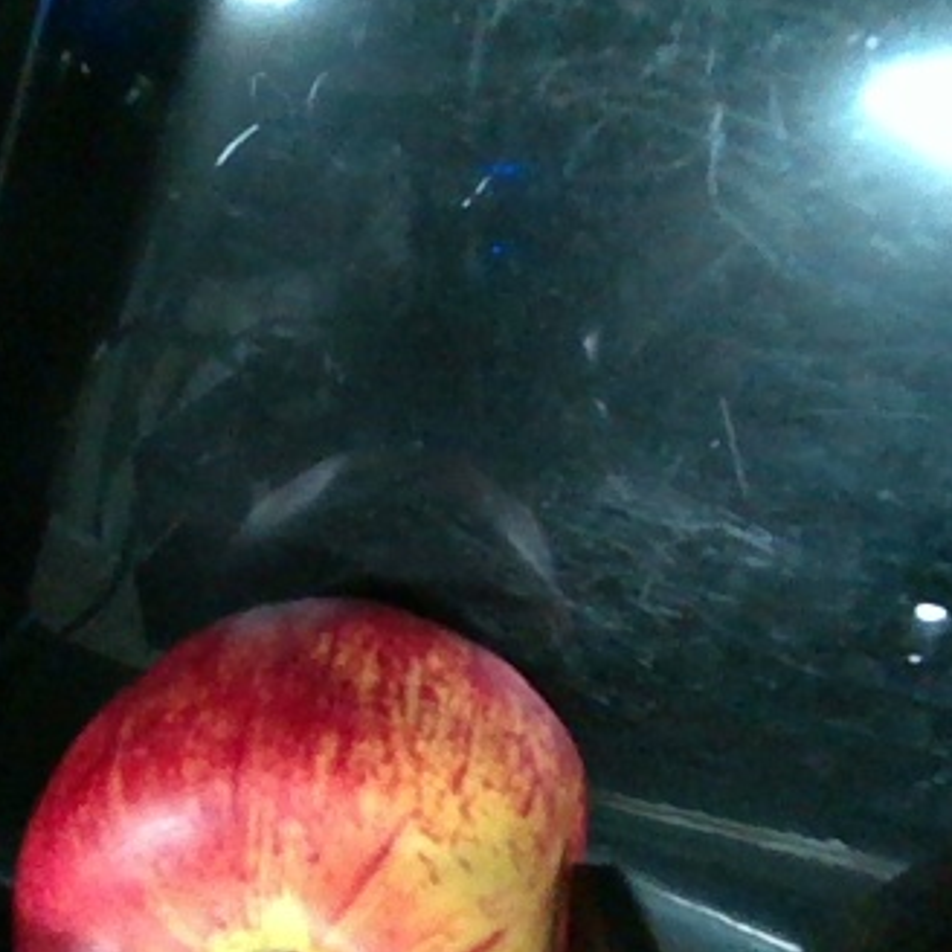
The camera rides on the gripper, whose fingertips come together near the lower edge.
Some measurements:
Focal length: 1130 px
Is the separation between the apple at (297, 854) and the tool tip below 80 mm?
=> yes
